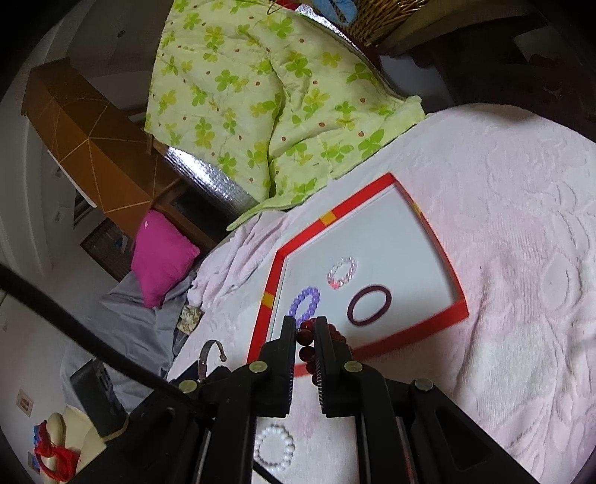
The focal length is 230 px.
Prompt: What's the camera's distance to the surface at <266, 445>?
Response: Depth: 0.202 m.

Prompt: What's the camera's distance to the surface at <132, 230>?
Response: Depth: 1.004 m.

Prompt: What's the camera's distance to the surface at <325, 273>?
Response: Depth: 0.331 m.

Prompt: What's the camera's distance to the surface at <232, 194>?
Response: Depth: 1.073 m.

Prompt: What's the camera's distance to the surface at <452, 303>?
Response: Depth: 0.167 m.

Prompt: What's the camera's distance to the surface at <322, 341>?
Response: Depth: 0.097 m.

